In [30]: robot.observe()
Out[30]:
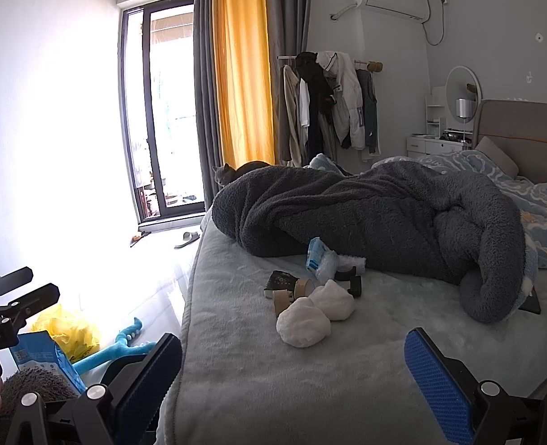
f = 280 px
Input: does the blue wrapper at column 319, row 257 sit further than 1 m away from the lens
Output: no
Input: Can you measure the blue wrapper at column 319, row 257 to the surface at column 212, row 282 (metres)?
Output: I get 0.215 m.
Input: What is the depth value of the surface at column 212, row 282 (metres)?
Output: That's 0.530 m.
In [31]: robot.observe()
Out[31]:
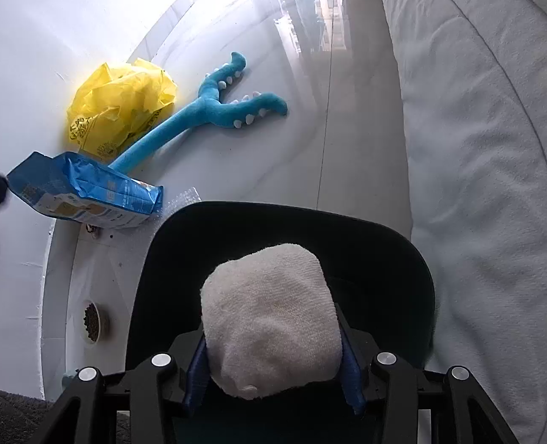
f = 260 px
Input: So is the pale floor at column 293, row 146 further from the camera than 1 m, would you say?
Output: no
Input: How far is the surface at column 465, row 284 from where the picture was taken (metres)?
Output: Approximately 0.100 m.
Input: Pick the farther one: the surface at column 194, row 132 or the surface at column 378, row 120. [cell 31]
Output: The surface at column 194, row 132 is farther.
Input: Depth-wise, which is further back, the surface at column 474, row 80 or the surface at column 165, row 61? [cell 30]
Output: Probably the surface at column 165, row 61.
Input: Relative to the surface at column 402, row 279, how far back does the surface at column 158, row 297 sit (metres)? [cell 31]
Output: Close to 0.059 m.
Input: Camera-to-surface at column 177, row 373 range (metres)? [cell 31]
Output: Approximately 0.070 m.
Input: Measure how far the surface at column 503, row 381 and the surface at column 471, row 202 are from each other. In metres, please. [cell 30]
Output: Straight line: 0.280 m.
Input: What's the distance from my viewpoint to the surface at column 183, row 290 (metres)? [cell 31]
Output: 0.238 m or so.
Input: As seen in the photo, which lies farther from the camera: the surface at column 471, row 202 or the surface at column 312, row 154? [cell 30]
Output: The surface at column 312, row 154, by depth.
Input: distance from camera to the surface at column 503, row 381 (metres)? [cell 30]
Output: It's about 0.204 m away.
